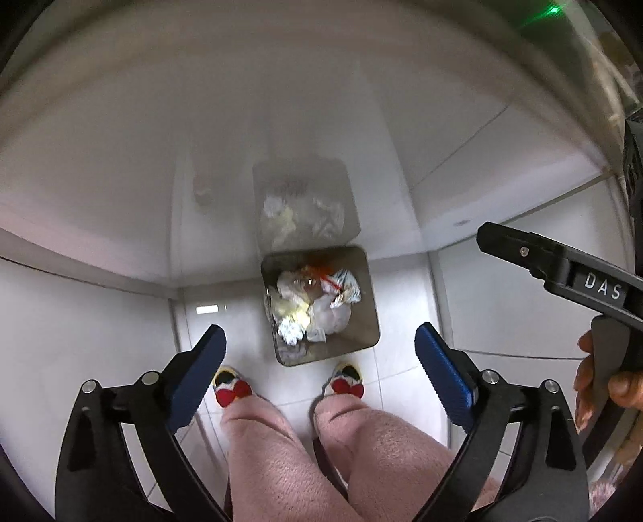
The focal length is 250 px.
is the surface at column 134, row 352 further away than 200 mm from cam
Yep
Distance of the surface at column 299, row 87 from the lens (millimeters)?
Approx. 85 mm
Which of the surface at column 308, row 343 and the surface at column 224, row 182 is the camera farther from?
The surface at column 308, row 343
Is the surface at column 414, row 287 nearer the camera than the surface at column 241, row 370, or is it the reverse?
The surface at column 241, row 370
